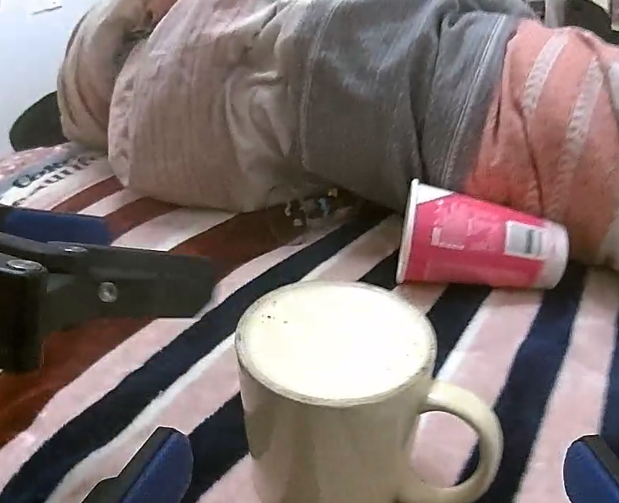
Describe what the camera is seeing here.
A mug and a paper cup sit on a striped, soft-looking blanket. Behind them is a large bundle of fabric in beige, grey and coral. Dark gripper parts with blue pads show at the left and bottom edges.
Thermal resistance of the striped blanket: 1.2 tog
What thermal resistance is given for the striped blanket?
1.2 tog
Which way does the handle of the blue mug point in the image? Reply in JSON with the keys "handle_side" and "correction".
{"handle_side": "right", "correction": "The mug is cream, not blue."}
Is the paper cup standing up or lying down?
The paper cup is lying on its side.
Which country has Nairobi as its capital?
Kenya
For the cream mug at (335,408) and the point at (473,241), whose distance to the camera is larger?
point at (473,241)
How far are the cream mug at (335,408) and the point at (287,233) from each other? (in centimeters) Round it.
31
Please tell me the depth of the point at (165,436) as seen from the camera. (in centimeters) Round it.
10
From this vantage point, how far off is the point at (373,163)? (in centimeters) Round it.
38
